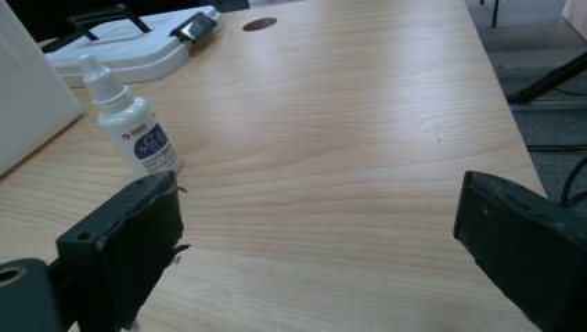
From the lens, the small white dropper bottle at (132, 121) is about 17 centimetres away.
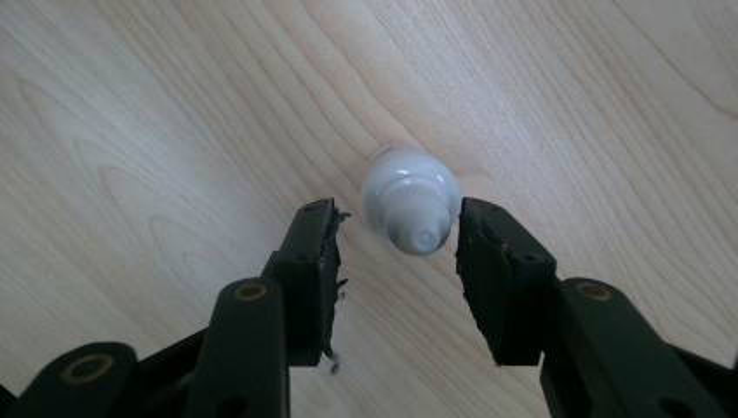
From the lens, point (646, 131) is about 16 centimetres away.
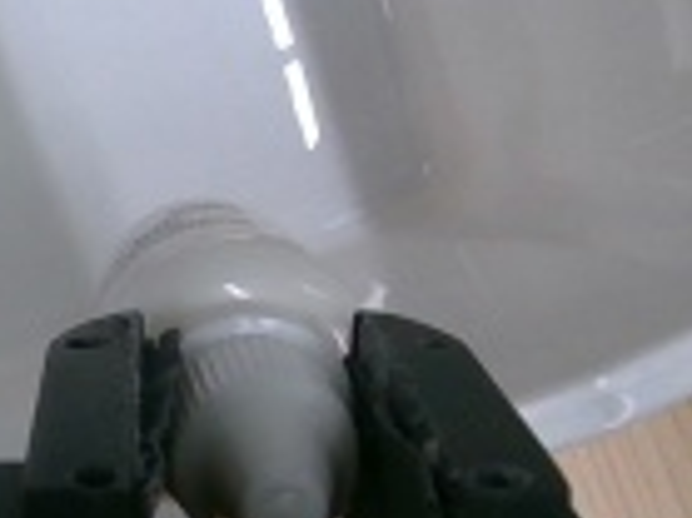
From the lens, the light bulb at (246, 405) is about 10 centimetres away.
